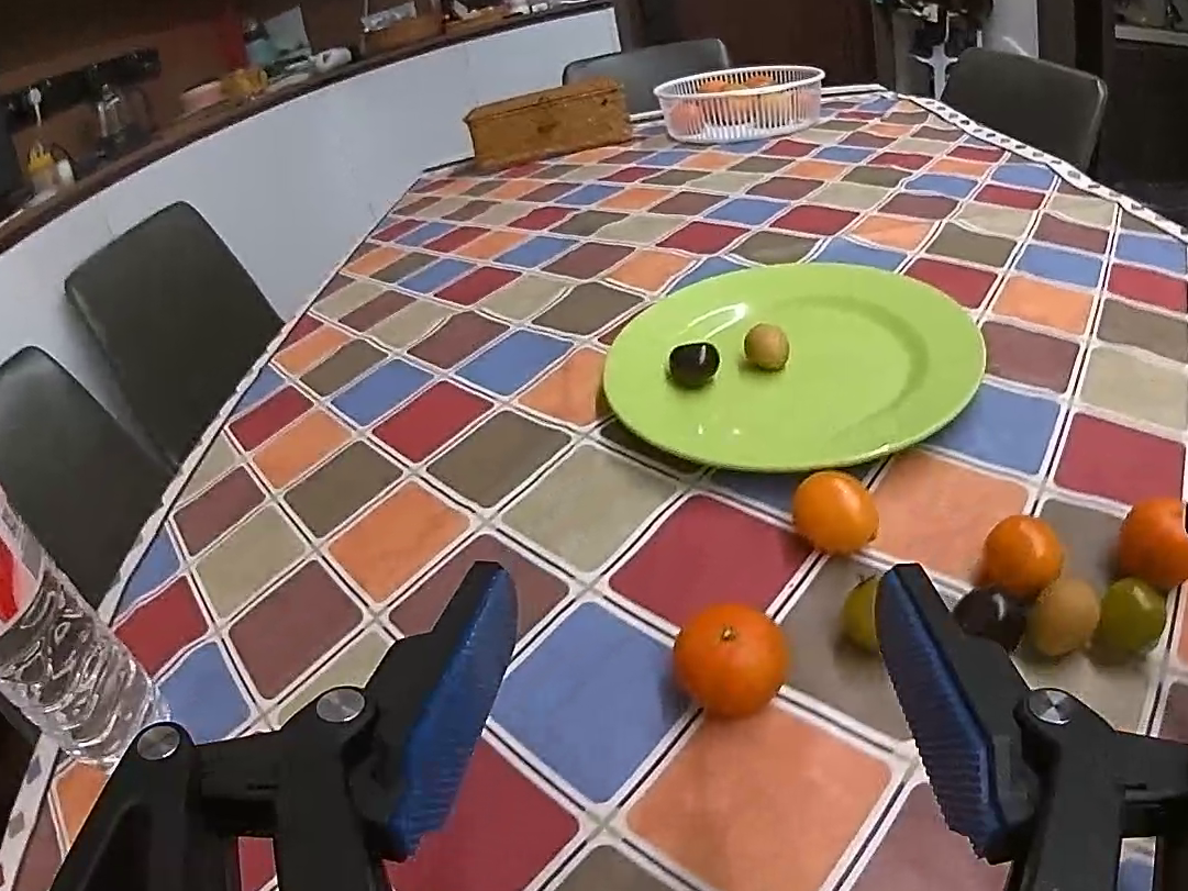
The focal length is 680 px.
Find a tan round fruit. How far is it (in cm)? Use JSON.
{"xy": [1066, 613], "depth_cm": 20.7}
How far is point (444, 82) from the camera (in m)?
1.80
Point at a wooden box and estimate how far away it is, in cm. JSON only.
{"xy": [572, 118], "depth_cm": 97.5}
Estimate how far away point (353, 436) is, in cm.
41.6
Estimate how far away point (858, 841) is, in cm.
17.6
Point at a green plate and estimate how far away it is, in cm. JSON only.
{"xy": [883, 355], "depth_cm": 39.3}
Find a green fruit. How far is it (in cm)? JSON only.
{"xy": [1133, 613], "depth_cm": 20.0}
